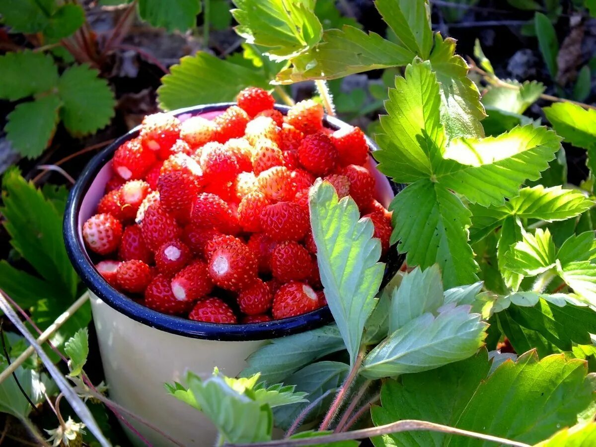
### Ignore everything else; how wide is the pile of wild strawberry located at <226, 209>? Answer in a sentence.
I'd put it at 7.4 centimeters.

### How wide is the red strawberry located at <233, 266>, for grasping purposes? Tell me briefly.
Close to 1.2 centimeters.

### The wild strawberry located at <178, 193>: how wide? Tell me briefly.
Roughly 1.0 centimeters.

